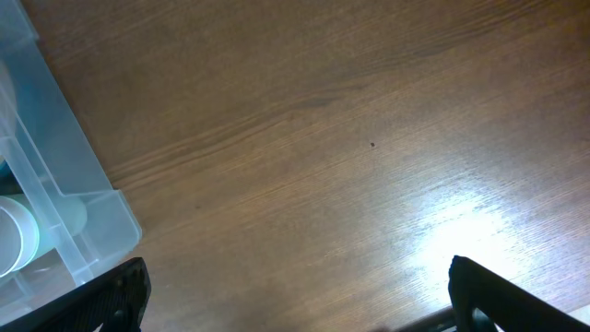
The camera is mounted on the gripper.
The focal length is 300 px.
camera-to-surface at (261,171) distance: 37.4 centimeters.
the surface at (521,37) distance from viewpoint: 36.0 centimeters.
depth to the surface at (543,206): 37.6 centimeters.
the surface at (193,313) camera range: 38.9 centimeters.
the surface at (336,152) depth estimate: 37.2 centimeters.
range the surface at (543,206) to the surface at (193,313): 47.0 centimeters.
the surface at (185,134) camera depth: 37.0 centimeters.
